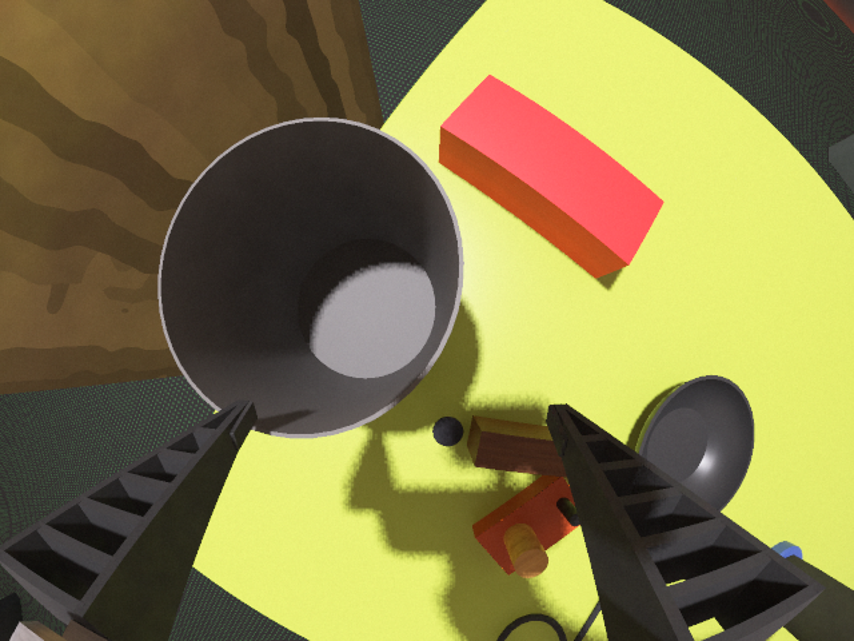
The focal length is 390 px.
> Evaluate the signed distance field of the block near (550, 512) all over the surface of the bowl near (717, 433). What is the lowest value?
0.036 m.
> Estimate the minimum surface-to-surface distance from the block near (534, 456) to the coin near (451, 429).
0.004 m.
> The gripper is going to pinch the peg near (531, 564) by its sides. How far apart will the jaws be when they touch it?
0.022 m.
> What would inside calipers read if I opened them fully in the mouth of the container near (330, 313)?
0.109 m.
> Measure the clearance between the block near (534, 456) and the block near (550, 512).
0.009 m.
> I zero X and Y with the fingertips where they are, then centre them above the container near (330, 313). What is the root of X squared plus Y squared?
0.058 m.
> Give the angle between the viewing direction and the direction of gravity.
3°.
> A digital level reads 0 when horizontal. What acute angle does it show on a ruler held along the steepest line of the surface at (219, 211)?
90°.
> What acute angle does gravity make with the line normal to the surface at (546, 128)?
0°.
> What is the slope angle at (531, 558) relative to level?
1°.
